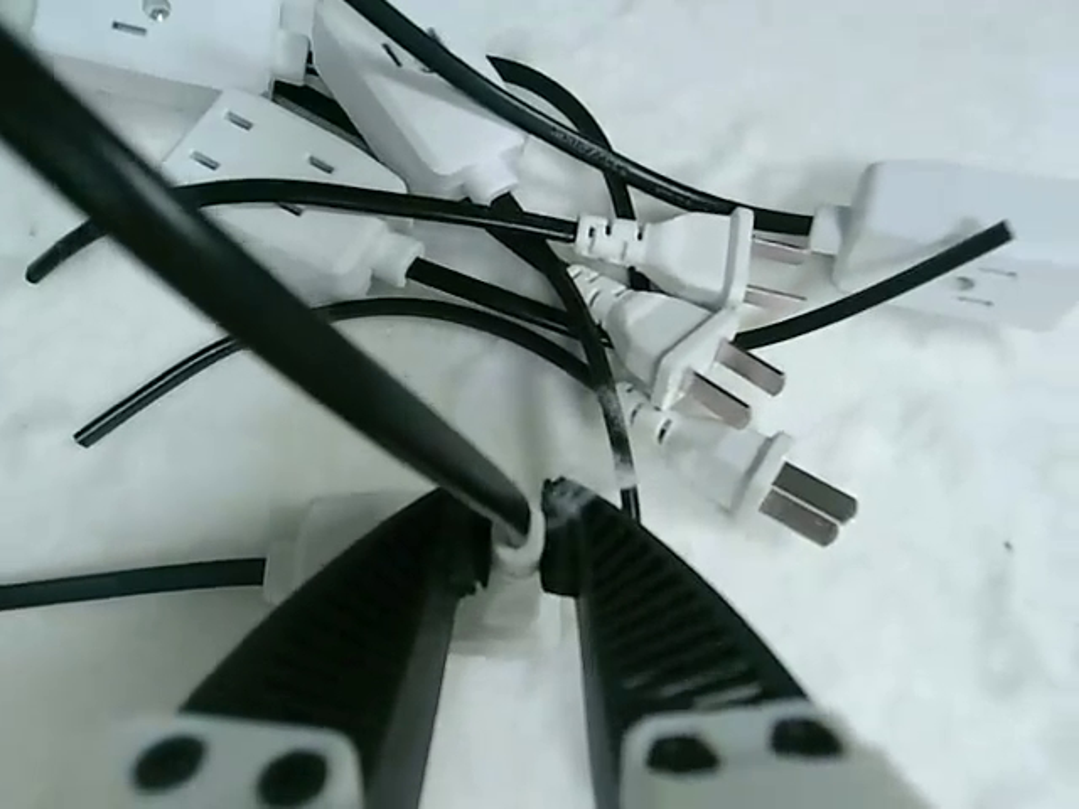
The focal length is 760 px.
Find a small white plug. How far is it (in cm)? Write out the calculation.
Pixel: (668, 341)
Edges: (654, 405), (684, 301)
Apparent size = √((684 − 654)² + (405 − 301)²) = 108 px
True size ≈ 2.3 cm
Depth = focal length × true size ÷ apparent size = 760 × 2.3 ÷ 108 = 16.2 cm
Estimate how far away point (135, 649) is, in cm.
15.5
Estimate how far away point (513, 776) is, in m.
0.148
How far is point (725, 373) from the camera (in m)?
0.170
